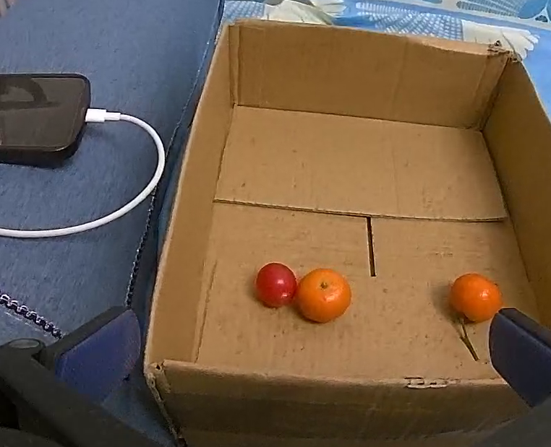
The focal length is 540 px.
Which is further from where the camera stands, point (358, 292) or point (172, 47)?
point (172, 47)

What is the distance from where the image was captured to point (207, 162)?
1.387 feet

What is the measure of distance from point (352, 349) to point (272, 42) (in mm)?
287

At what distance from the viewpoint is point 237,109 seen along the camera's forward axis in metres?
0.54

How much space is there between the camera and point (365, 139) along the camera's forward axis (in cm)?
52.3

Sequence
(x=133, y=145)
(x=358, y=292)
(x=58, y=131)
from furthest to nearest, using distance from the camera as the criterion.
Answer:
(x=358, y=292) → (x=133, y=145) → (x=58, y=131)

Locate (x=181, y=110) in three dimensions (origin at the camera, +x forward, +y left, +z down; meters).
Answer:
(0.477, 0.086, -0.102)

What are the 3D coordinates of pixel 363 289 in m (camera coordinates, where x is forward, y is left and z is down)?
(0.412, -0.067, 0.051)

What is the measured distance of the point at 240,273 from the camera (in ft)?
1.37

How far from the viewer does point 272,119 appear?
53.1cm

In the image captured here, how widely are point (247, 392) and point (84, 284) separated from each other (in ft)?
0.38

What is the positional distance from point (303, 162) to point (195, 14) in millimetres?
206

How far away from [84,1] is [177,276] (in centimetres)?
28.6

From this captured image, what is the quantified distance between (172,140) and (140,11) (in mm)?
129

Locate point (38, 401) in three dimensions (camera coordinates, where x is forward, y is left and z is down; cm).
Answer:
(7.8, 3.8, 2.9)

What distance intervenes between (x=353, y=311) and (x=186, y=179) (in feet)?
0.52

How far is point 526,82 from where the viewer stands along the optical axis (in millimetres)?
443

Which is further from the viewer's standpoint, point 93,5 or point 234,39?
point 234,39

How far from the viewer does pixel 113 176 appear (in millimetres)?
327

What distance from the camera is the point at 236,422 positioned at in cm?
28.8

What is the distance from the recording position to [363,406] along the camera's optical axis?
0.894ft

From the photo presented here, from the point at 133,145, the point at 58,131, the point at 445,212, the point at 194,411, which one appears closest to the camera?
the point at 194,411

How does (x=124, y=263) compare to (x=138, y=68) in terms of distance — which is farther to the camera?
(x=138, y=68)
